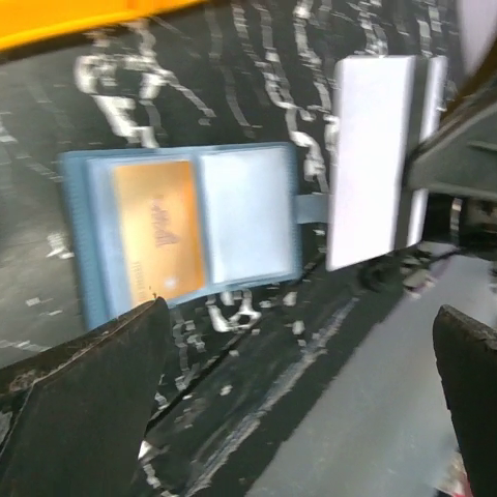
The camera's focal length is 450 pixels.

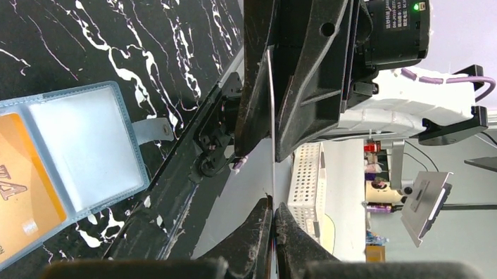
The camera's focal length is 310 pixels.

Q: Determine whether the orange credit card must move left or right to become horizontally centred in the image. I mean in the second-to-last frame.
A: right
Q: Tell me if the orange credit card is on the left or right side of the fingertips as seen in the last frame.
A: left
